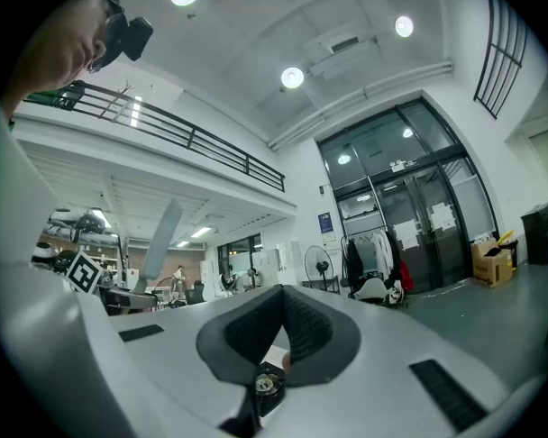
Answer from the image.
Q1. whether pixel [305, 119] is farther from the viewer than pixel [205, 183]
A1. Yes.

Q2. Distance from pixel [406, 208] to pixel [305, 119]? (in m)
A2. Approx. 3.56 m.

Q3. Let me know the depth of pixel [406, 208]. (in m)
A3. Approx. 2.25 m.

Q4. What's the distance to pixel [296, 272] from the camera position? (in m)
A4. Approx. 3.02 m.

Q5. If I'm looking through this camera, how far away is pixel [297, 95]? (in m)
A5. Approx. 3.44 m.

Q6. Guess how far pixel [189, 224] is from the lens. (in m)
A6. Approx. 3.68 m.

